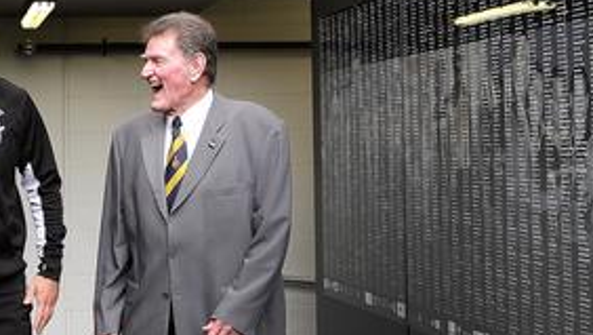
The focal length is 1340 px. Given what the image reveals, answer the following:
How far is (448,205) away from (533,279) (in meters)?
0.57

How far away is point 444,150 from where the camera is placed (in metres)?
3.70

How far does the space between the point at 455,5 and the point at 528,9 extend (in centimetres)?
50

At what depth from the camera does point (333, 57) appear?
4.84 metres

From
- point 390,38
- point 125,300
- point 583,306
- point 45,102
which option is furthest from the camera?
point 45,102

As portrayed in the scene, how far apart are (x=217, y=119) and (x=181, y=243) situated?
328 millimetres

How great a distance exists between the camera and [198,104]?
11.3ft

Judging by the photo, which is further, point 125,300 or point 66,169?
point 66,169

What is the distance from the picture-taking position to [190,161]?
338 centimetres

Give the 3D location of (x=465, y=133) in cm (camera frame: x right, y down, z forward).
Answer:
(44, -9, 355)

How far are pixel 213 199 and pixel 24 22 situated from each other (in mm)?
3237

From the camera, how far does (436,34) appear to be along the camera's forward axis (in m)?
3.78

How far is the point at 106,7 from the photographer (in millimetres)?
6391

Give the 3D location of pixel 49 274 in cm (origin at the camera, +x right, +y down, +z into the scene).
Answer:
(-71, 31, 385)

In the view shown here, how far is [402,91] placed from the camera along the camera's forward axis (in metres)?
4.05

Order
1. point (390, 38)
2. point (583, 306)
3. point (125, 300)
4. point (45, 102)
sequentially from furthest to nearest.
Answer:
point (45, 102)
point (390, 38)
point (125, 300)
point (583, 306)

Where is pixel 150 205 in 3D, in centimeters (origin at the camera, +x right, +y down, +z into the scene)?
(-37, 10, 340)

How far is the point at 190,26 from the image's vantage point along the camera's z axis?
135 inches

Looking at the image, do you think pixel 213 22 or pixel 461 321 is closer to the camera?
pixel 461 321

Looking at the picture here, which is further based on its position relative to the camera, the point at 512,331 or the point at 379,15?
the point at 379,15

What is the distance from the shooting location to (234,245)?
3360mm

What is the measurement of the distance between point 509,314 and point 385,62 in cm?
117

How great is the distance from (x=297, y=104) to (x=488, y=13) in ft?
11.6
